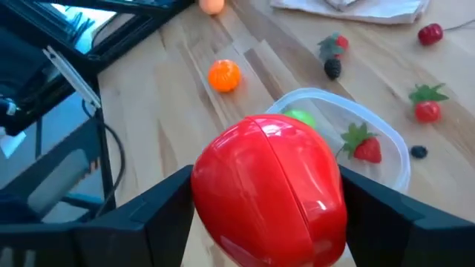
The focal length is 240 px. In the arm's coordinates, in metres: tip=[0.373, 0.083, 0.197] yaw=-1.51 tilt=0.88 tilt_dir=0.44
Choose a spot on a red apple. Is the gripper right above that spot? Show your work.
Red apple: pixel (271, 189)
Where the gripper would land: (266, 175)
Gap right in the picture ≈ 0.011 m
Gap up in the picture ≈ -0.014 m
Picture right, in the arm's axes = (cos(yaw), sin(yaw)) = (cos(-1.51), sin(-1.51)) = (0.061, -0.998)
Picture up, in the arm's axes = (-sin(yaw), cos(yaw)) = (0.998, 0.061)
Move = gap right × picture right + gap up × picture up = 0.011 × (0.061, -0.998) + (-0.014) × (0.998, 0.061) = (-0.013, -0.012) m
New position = tip + move = (0.373, 0.083) + (-0.013, -0.012) = (0.360, 0.071) m
Length of the move = √((-0.013)² + (-0.012)²) = 0.018 m
Lined up (within 0.02 m)? 0.018 < 0.02, so yes
